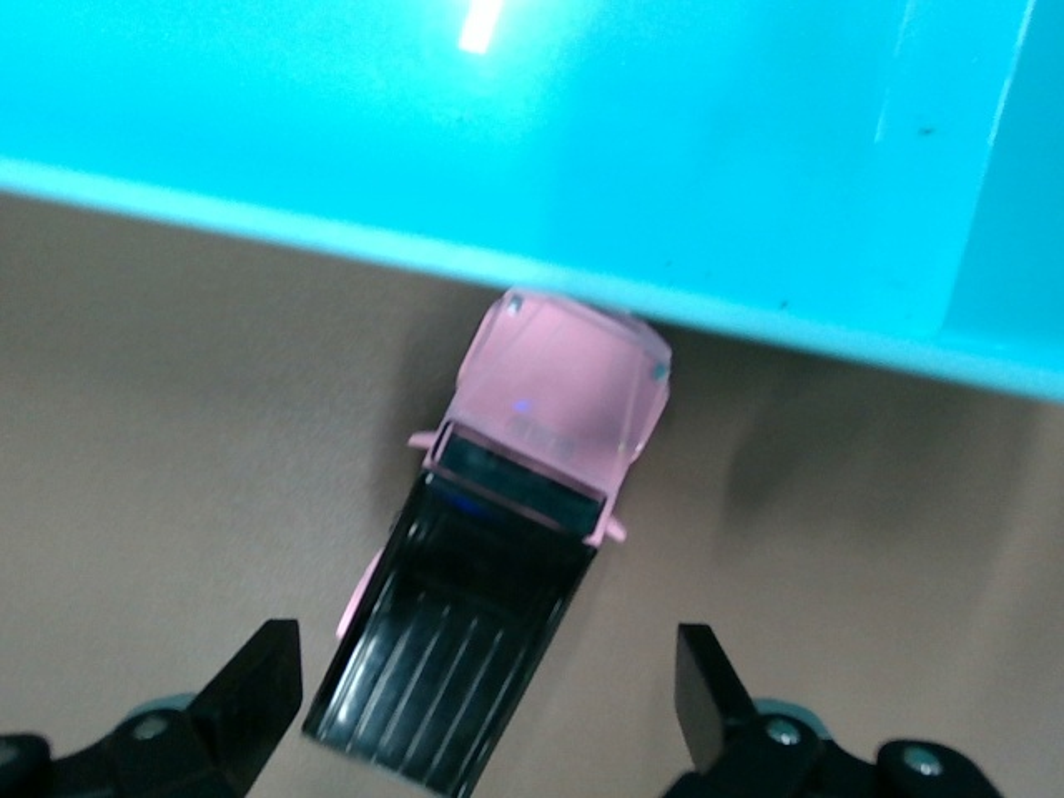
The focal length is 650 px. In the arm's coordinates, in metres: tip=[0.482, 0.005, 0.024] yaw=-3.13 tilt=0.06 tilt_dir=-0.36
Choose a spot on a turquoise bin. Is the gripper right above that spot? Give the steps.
Turquoise bin: pixel (818, 175)
Going straight down, the gripper lands at: (493, 635)
Error right in the picture ~ 0.090 m
Error up in the picture ~ 0.119 m
Picture right, in the arm's axes = (cos(yaw), sin(yaw)) = (cos(-3.13), sin(-3.13)) = (-1.000, -0.012)
Picture up, in the arm's axes = (-sin(yaw), cos(yaw)) = (0.012, -1.000)
Move = error right * picture right + error up * picture up = 0.090 * (-1.000, -0.012) + 0.119 * (0.012, -1.000) = (-0.089, -0.120) m
Goal = tip + move = (0.482, 0.005) + (-0.089, -0.120) = (0.393, -0.115) m
Length of the move = sqrt((-0.089)**2 + (-0.120)**2) = 0.149 m
Lined up (within 0.02 m)? 0.149 >= 0.02, so no
